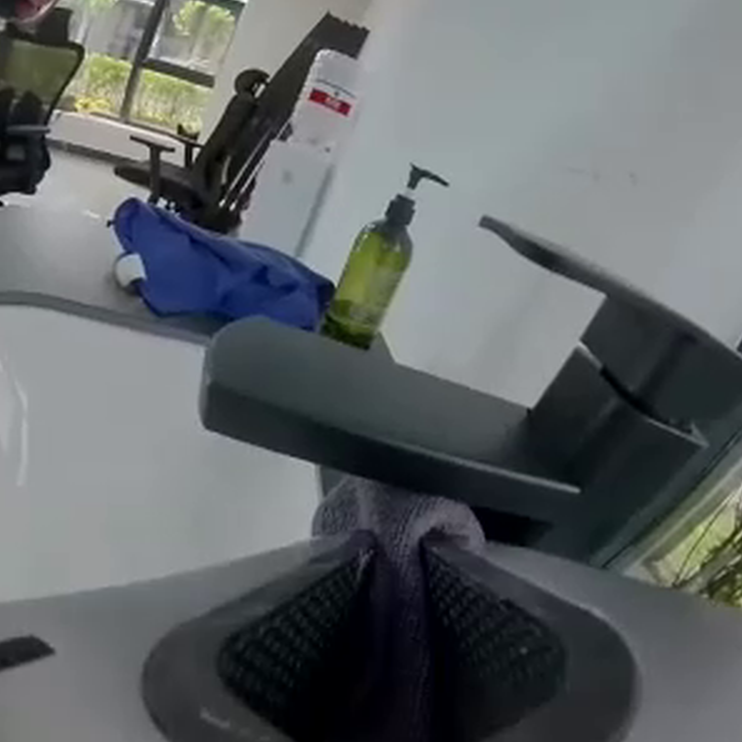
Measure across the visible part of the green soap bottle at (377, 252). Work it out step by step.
Physical span ≈ 6.0 cm
Edge pixels: (353, 242), (408, 266)
Apparent span = √((408 − 353)² + (266 − 242)²) = 60 px
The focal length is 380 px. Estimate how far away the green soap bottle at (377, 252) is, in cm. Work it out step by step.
Distance = focal length × physical span ÷ apparent span = 380 × 6.0 ÷ 60 = 38.0 cm
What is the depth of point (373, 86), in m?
1.42
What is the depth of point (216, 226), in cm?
210.7
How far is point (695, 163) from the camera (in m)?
0.24
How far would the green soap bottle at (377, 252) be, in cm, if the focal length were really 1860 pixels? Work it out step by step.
Distance = focal length × physical span ÷ apparent span = 1860 × 6.0 ÷ 60 = 186.0 cm
